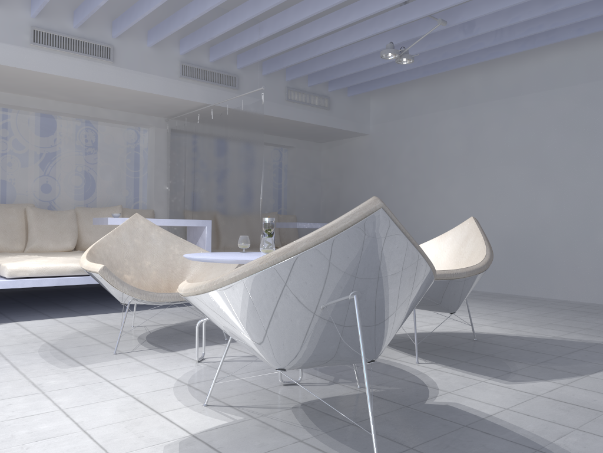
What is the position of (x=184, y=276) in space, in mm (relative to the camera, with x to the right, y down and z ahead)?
(-755, 320, 3354)

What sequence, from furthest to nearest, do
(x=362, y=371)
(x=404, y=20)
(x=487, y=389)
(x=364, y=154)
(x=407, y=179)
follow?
1. (x=364, y=154)
2. (x=407, y=179)
3. (x=404, y=20)
4. (x=362, y=371)
5. (x=487, y=389)

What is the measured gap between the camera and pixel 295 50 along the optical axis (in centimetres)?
561

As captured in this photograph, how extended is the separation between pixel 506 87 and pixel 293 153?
3.14m

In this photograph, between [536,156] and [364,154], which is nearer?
[536,156]

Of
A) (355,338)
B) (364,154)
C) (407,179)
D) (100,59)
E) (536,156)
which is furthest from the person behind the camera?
(364,154)

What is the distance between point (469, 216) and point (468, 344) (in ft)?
10.6

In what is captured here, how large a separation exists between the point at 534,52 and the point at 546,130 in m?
0.85

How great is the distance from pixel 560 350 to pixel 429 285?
1.62m

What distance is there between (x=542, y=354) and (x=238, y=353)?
1661 mm

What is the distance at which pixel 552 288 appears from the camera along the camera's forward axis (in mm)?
5316

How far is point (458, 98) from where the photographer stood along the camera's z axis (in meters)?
6.19

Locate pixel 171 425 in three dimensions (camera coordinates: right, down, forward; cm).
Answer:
(-44, 67, 175)

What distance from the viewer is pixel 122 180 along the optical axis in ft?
20.4

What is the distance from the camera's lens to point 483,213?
19.4 feet

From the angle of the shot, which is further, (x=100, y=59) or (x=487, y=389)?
(x=100, y=59)

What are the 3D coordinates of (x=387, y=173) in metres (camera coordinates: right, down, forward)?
(1.16, -0.71, 7.00)

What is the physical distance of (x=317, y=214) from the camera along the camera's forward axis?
7.97m

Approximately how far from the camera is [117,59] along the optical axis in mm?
4974

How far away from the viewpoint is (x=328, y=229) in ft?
4.77

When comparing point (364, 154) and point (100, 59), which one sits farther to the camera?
point (364, 154)

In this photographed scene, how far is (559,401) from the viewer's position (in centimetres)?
205

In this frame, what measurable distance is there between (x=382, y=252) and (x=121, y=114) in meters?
5.23
